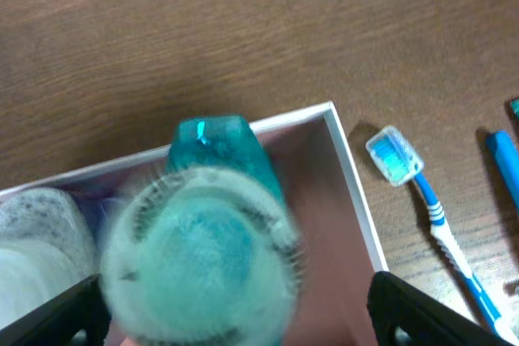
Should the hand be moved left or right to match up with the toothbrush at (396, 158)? Right
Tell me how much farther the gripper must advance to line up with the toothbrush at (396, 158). Approximately 13.0 centimetres
